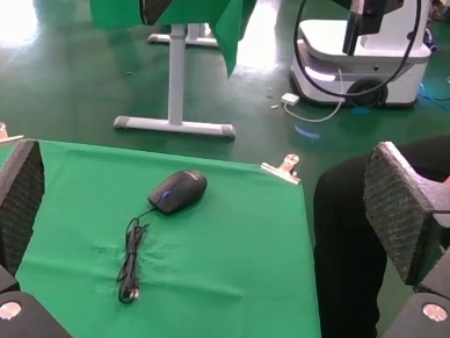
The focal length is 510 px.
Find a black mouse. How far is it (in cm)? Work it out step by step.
Position in the image: (181, 189)
Endpoints: (156, 207), (203, 175)
Span in the image = √((203 − 156)² + (207 − 175)²) = 57 px
True span ≈ 9.7 cm
Distance from the camera = focal length × true span / span in the image = 510 × 9.7 / 57 = 86.8 cm
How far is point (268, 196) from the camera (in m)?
0.846
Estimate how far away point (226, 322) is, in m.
0.644
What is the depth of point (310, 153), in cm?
212.1
